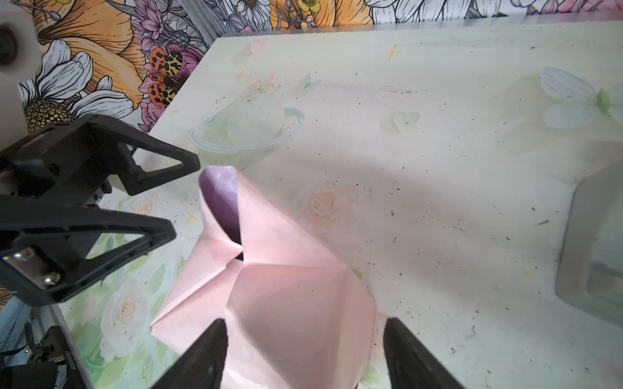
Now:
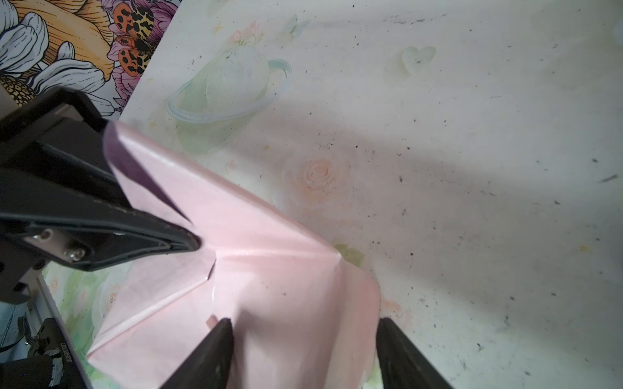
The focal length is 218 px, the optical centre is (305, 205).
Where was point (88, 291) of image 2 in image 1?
[99, 300]
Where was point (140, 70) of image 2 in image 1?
[165, 101]
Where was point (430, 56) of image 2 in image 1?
[415, 120]
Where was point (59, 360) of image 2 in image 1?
[64, 367]
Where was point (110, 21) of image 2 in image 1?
[145, 61]
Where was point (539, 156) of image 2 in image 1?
[495, 202]
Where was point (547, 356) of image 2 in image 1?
[503, 357]
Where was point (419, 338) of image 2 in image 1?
hidden
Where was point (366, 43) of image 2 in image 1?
[366, 104]
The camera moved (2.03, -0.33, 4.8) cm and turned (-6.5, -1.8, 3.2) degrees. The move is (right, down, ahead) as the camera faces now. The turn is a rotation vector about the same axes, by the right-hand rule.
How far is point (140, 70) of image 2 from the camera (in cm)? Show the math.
Same point in image 1: (165, 101)
Lens distortion: small, but non-square pixels can throw off triangulation
Estimated depth ≈ 55.7 cm
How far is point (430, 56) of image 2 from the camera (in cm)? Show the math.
Same point in image 1: (415, 120)
Lens distortion: small, but non-square pixels can throw off triangulation
Estimated depth ≈ 23.1 cm
